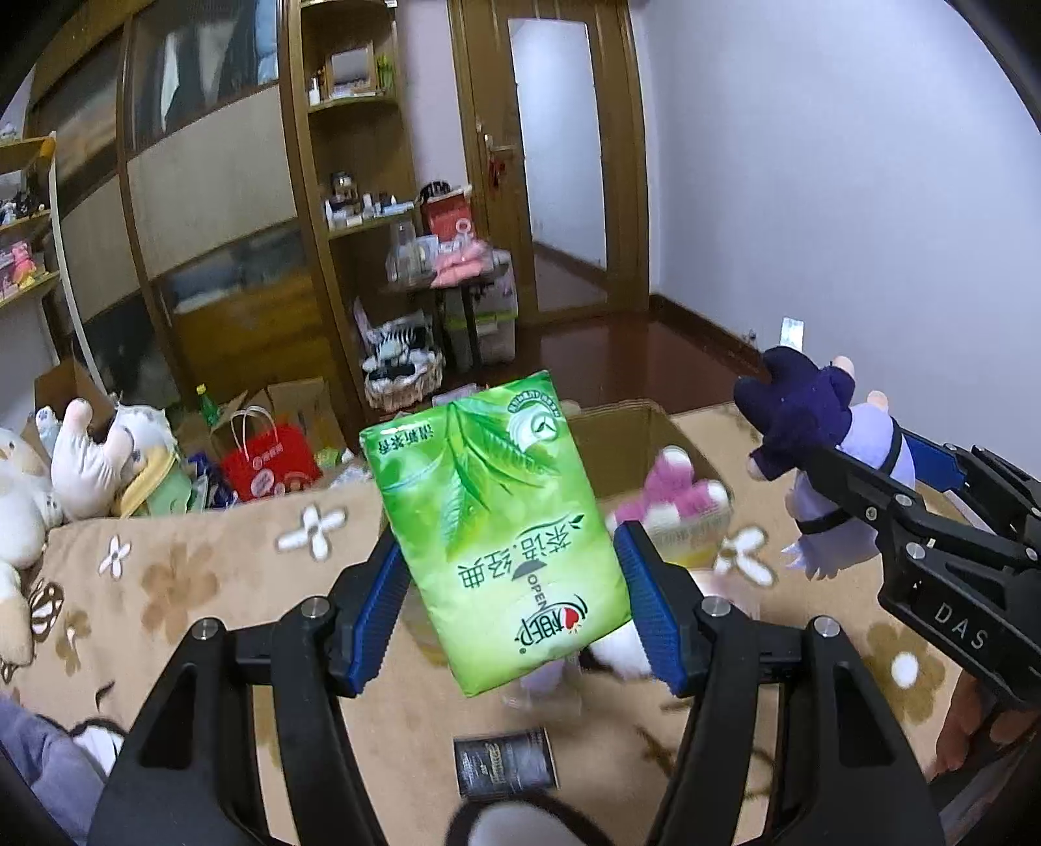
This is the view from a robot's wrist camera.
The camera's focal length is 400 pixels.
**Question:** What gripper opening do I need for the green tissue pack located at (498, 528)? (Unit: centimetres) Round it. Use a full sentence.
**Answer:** For the green tissue pack located at (498, 528), the width is 5 cm.

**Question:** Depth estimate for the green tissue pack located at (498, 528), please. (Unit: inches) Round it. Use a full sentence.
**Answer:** The green tissue pack located at (498, 528) sits 4 in from the camera.

